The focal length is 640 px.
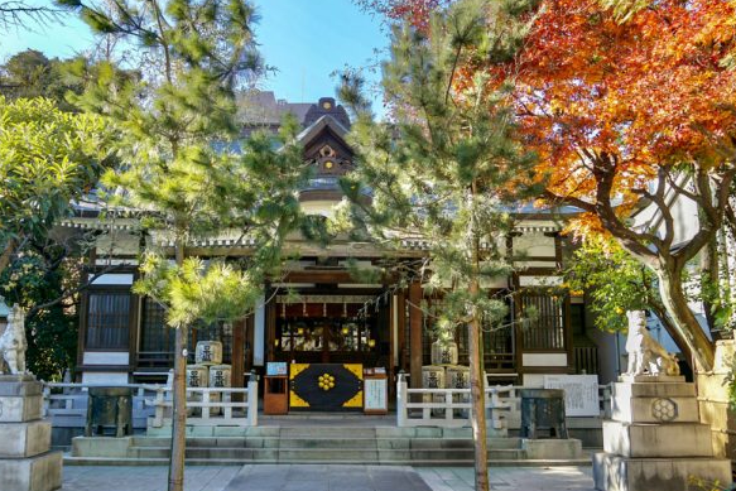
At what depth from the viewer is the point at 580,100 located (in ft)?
28.9

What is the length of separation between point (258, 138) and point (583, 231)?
6.44 m

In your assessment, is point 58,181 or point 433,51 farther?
point 58,181

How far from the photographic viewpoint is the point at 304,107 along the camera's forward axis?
34.6 m

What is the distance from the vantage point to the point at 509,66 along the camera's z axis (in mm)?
8483

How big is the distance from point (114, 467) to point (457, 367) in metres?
7.50

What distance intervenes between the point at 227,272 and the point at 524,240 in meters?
9.88

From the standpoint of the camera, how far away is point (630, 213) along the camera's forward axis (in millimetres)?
13734

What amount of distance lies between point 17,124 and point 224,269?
16.9ft

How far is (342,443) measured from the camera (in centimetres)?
1137

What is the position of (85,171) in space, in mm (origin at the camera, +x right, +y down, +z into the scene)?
(-4523, -1191, 9941)

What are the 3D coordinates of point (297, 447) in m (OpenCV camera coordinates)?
(-1.27, 3.60, 11.29)

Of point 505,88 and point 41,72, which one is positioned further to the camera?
point 41,72

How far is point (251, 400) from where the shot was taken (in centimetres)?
1166

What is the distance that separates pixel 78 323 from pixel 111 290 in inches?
53.6

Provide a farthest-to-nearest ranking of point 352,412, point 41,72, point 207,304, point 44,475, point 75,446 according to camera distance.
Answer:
point 41,72, point 352,412, point 75,446, point 44,475, point 207,304

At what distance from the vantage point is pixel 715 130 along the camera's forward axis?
7.96 meters

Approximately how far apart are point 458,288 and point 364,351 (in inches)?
352

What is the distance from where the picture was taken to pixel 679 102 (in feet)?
24.2

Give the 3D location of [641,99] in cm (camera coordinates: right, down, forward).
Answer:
(319, -171, 764)

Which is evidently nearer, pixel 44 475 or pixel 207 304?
pixel 207 304

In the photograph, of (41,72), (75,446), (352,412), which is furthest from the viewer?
(41,72)

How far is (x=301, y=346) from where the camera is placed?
15998mm
